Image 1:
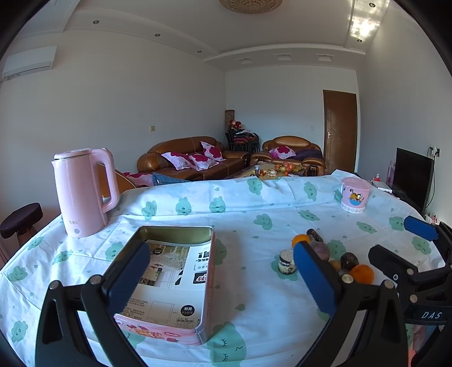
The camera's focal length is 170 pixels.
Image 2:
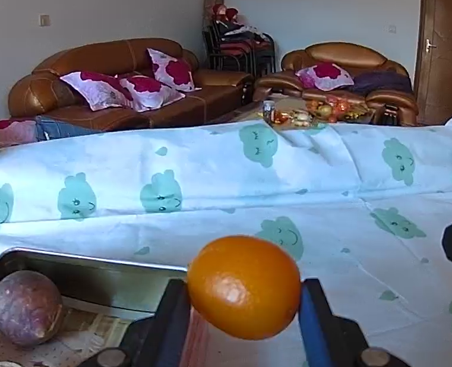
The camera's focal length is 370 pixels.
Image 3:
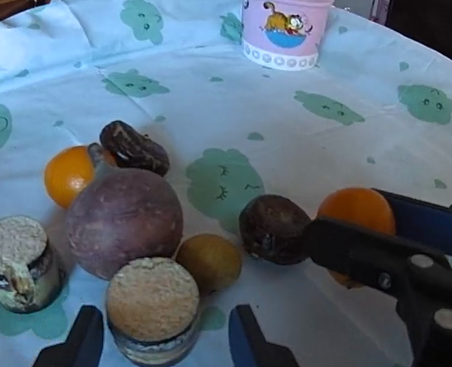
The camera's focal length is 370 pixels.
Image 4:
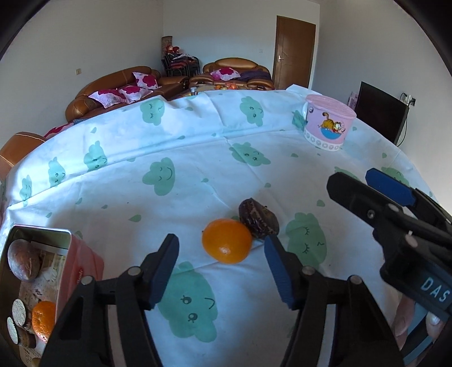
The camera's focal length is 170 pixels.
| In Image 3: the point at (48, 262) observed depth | 0.4 ft |
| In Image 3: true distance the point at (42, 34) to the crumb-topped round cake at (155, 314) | 1.0 ft |
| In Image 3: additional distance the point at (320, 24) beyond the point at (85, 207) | 0.7 ft |
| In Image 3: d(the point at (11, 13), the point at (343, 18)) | 9.0 ft |
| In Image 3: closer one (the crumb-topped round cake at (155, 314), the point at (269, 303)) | the crumb-topped round cake at (155, 314) |
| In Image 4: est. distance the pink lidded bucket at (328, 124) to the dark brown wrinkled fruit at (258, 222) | 0.8 ft |
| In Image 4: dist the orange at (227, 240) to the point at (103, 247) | 0.4 ft |
